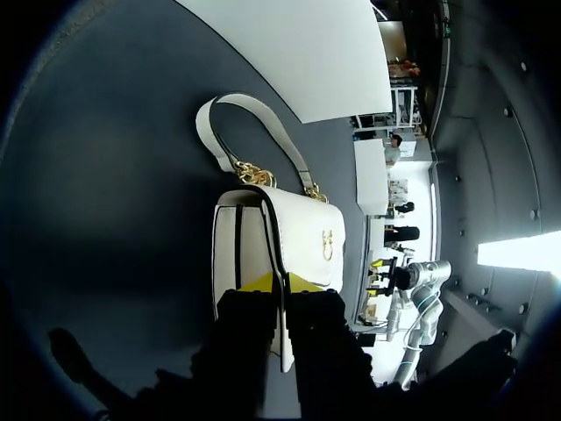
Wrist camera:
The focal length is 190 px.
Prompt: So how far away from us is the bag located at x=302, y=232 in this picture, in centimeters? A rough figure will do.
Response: 14

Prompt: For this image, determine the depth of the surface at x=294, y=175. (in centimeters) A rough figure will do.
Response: 26

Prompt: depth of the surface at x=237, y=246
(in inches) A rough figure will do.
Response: 5

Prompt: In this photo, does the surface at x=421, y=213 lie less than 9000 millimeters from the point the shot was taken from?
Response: yes

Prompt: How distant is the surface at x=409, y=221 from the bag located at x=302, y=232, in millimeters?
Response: 5942

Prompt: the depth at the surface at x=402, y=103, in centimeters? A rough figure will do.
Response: 261

